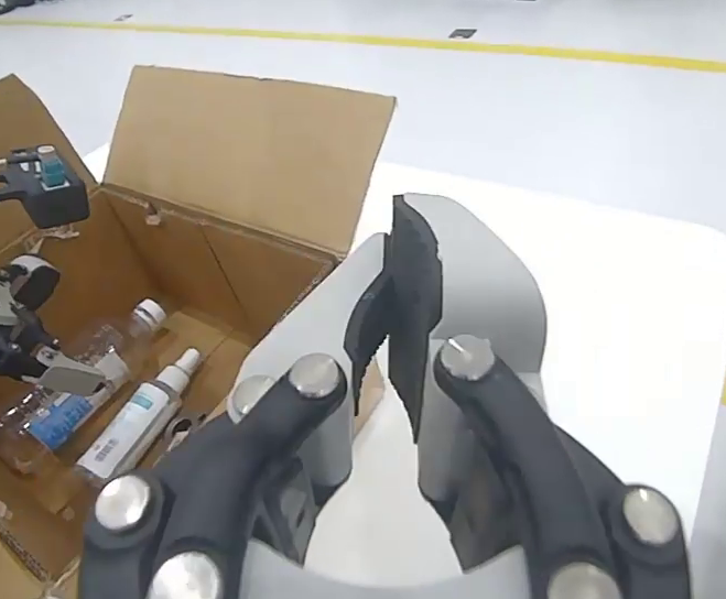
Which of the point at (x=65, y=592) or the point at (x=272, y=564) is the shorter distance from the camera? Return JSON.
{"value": "point at (x=272, y=564)"}
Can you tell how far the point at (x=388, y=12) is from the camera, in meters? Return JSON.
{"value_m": 2.75}
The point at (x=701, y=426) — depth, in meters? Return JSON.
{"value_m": 0.39}
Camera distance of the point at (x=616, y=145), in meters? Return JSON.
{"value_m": 1.62}
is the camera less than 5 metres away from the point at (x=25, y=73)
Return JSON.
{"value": true}
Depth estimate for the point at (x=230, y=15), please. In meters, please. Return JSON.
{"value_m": 3.18}
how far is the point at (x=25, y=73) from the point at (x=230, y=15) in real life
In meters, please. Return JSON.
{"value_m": 1.28}
